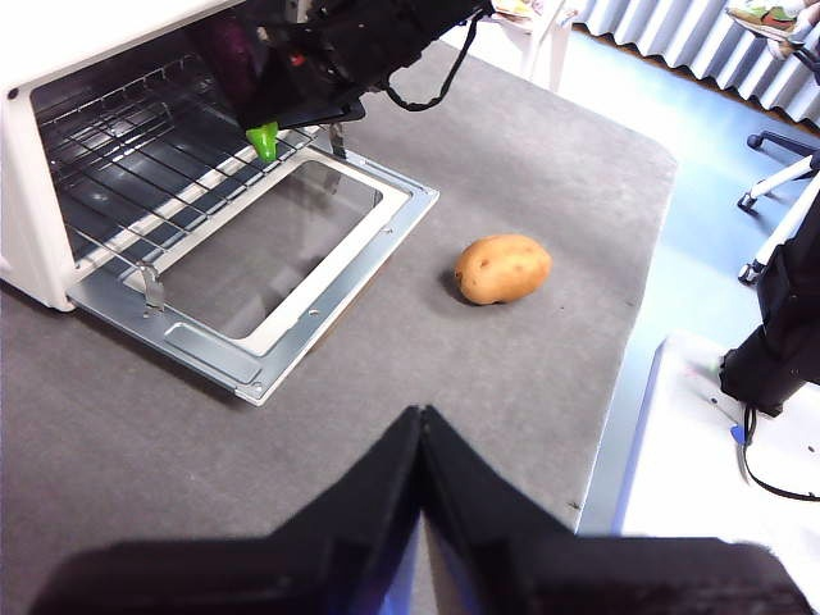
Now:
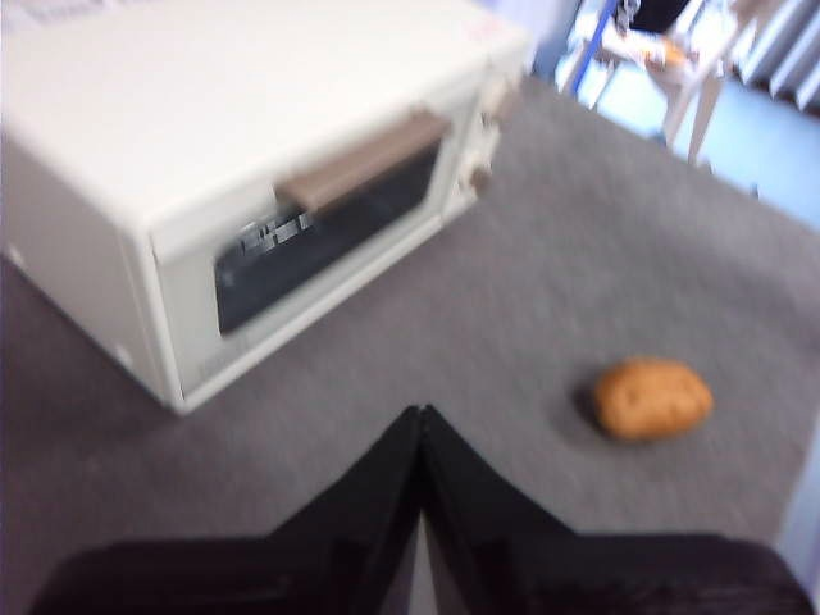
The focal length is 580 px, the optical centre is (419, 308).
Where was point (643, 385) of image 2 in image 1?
[492, 252]
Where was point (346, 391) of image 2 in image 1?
[230, 292]
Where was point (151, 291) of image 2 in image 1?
[18, 174]
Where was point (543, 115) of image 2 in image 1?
hidden
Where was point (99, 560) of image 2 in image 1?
on the gripper
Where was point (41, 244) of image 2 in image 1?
out of view
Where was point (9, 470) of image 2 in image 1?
out of view
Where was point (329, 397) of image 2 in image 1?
[215, 299]
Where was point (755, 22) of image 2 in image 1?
out of view
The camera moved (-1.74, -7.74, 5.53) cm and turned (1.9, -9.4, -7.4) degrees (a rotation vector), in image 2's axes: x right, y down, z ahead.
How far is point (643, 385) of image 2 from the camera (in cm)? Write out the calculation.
Match in image 1: (492, 252)
Lens distortion: small
With the camera's turn undone = (492, 252) rotated by (-1.9, 9.4, 7.4) degrees = (597, 286)
Parallax in y = 286 - 385 = -99 px
Pixels from centre = 286 - 308 = -22 px
Depth = (focal length · move down - pixels from centre · move ahead) / parallax = (580 · (-7.74) - (-22) · 5.53) / (-99) = (-4489.2 - (-121.66)) / (-99) = -4367.54 / (-99) = 44.1 cm
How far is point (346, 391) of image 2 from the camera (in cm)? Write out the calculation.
Match in image 1: (230, 292)
Lens distortion: small
With the camera's turn undone = (230, 292) rotated by (-1.9, 9.4, 7.4) degrees = (333, 294)
Parallax in y = 294 - 391 = -97 px
Pixels from centre = 294 - 308 = -14 px
Depth = (focal length · move down - pixels from centre · move ahead) / parallax = (580 · (-7.74) - (-14) · 5.53) / (-97) = (-4489.2 - (-77.42)) / (-97) = -4411.78 / (-97) = 45.5 cm
